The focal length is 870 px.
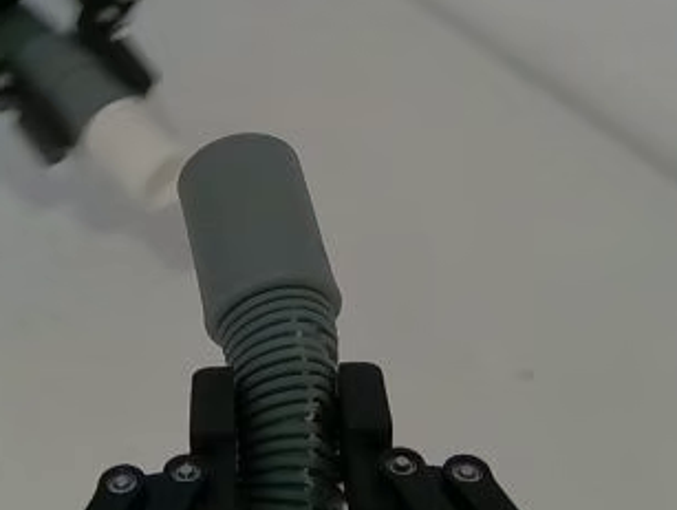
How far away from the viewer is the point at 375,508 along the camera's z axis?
0.150m

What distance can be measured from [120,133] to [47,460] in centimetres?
12.4

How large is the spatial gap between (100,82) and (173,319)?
0.397 feet

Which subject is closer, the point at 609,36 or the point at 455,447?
the point at 455,447

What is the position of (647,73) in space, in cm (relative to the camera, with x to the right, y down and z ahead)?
(15.3, -9.0, 45.4)

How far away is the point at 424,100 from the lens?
45.9 centimetres

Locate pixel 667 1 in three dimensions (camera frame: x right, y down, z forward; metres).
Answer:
(0.153, -0.118, 0.428)

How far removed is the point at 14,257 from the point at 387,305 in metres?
0.158

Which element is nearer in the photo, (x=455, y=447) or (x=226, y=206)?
(x=226, y=206)

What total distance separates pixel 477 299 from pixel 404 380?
0.056 metres

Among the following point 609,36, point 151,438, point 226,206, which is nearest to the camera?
point 226,206

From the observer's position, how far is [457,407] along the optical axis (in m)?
0.334

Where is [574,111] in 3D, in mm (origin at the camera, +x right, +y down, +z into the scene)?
(121, -74, 467)

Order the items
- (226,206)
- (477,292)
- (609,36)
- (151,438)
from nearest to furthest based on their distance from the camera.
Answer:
(226,206) < (151,438) < (477,292) < (609,36)

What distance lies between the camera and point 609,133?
45.9cm

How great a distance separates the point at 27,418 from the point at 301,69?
24.3 cm

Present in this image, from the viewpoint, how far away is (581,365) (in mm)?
356

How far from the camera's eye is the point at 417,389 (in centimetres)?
33.7

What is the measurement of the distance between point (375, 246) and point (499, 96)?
134 mm

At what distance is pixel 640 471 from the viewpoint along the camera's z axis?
0.323 m

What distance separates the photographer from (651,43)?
0.444 meters

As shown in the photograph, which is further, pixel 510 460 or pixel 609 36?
pixel 609 36

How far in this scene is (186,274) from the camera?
360 mm
